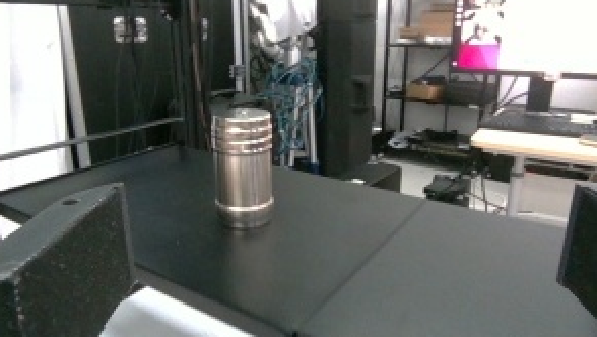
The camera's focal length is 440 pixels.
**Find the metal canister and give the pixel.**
242,169

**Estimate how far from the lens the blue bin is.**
Not in view.

